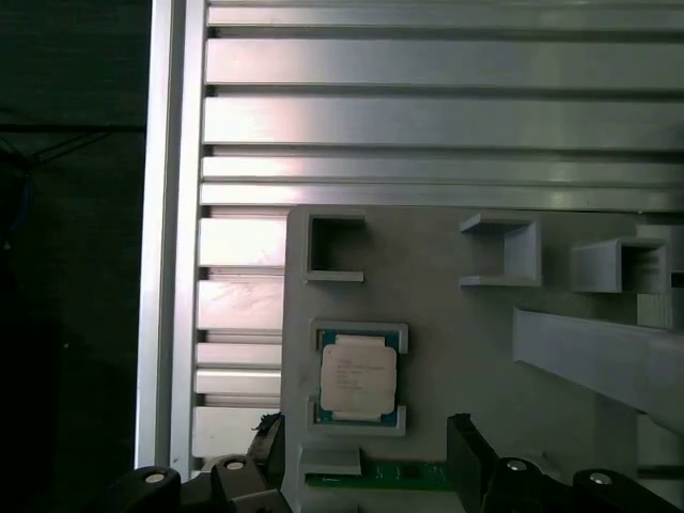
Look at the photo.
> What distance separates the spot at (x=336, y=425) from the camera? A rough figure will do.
25 cm
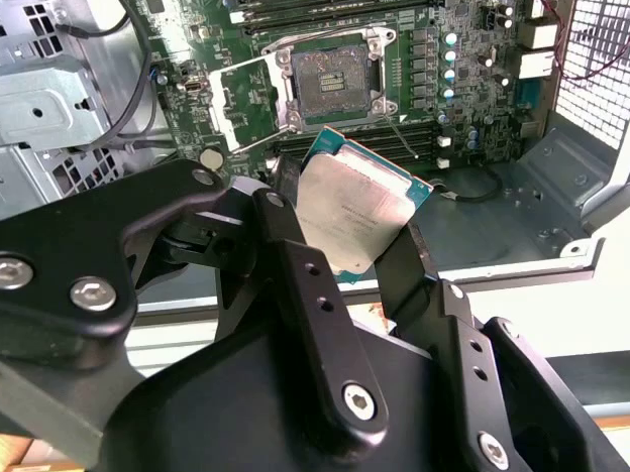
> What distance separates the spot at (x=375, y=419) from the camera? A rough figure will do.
6 cm
